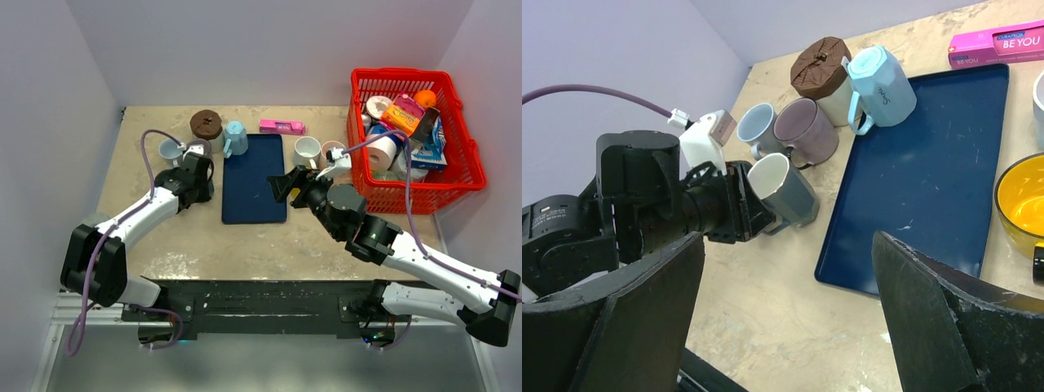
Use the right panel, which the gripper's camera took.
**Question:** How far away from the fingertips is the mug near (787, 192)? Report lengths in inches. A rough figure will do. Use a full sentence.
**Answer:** The distance from the fingertips to the mug near (787, 192) is 12 inches.

